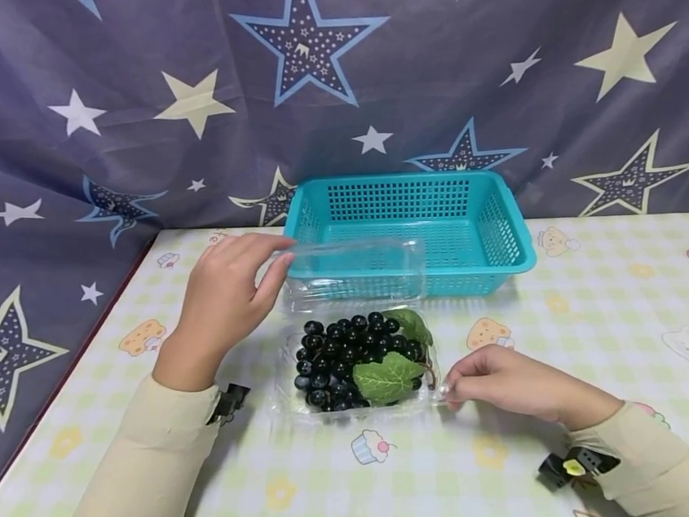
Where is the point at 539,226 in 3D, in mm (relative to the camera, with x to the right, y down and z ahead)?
(359, -66, 722)

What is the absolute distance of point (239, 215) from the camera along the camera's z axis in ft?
2.614

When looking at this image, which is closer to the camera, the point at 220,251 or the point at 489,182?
the point at 220,251

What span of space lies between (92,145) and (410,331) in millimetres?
529

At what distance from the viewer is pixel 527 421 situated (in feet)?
1.529

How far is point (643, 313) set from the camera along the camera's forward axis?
56.1 centimetres

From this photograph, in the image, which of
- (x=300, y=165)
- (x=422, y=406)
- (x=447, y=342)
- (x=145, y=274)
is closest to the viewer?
(x=422, y=406)

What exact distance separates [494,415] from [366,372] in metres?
0.172

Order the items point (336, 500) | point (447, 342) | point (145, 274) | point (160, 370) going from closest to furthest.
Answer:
point (160, 370) → point (336, 500) → point (447, 342) → point (145, 274)

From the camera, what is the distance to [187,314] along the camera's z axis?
38.7 cm

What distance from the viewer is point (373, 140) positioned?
630 mm

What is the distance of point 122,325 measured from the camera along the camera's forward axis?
64.9cm

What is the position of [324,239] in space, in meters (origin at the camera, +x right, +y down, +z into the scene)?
(-0.038, -0.040, 0.756)

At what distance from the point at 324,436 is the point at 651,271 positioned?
0.567 meters

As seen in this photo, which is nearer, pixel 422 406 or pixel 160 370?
pixel 160 370

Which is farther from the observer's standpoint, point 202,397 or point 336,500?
point 336,500

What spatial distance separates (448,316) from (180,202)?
0.524 meters

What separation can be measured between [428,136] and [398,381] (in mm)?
418

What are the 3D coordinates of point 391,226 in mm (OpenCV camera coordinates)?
(89, -67, 751)

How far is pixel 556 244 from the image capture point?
0.678m

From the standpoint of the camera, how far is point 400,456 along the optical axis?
0.454m

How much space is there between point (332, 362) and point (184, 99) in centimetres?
44.7

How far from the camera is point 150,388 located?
0.370m
